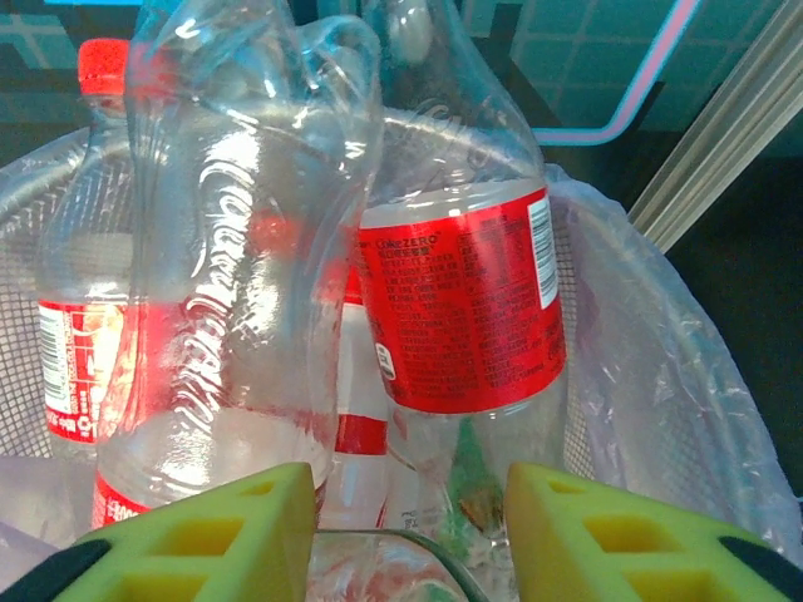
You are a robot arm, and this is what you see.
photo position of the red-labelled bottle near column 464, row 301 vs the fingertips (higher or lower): Higher.
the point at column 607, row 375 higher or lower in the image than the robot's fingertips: Higher.
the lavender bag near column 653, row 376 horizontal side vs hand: Right.
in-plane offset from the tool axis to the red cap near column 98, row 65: Left 9.9 centimetres / up 7.2 centimetres.
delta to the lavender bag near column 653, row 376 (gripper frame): Right 8.2 centimetres / down 2.2 centimetres / forward 6.9 centimetres.
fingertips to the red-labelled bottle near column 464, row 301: 6.8 centimetres.
